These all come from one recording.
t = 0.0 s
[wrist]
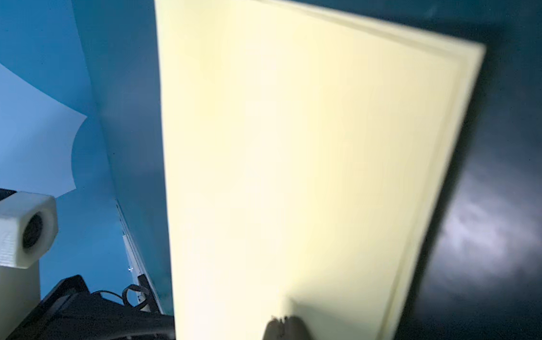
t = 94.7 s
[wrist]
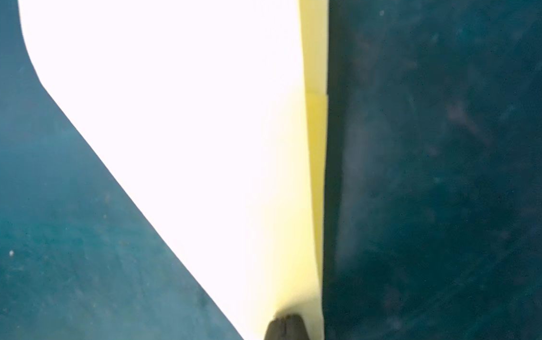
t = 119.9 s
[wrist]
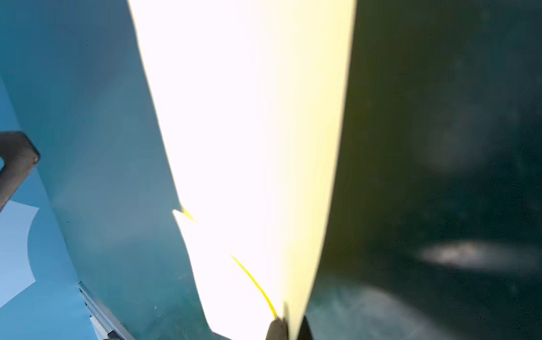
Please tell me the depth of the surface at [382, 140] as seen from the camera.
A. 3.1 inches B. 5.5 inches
A
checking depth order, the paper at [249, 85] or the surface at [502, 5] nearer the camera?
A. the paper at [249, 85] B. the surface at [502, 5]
B
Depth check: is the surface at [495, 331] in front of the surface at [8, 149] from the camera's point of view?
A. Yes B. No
A
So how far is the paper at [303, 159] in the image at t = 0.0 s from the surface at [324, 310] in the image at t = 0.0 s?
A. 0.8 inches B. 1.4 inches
B
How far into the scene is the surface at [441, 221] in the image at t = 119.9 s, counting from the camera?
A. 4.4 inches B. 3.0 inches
B
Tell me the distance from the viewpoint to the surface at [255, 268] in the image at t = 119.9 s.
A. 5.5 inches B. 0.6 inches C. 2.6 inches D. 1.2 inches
A
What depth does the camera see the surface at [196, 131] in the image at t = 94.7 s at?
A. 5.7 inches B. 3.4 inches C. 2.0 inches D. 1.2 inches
B
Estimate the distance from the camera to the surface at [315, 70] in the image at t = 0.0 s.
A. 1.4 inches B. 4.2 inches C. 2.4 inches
C
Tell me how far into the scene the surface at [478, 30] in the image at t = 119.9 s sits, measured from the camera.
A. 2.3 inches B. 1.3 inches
A
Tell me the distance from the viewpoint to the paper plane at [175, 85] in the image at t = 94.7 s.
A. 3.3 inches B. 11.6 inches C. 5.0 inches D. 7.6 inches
A
